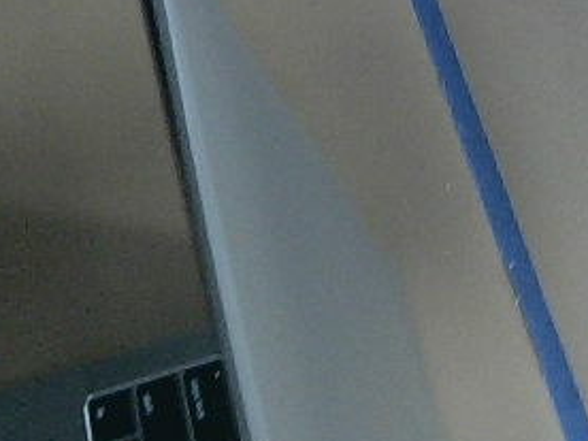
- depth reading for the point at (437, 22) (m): 0.402
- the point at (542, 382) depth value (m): 0.338
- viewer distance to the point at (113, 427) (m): 0.368
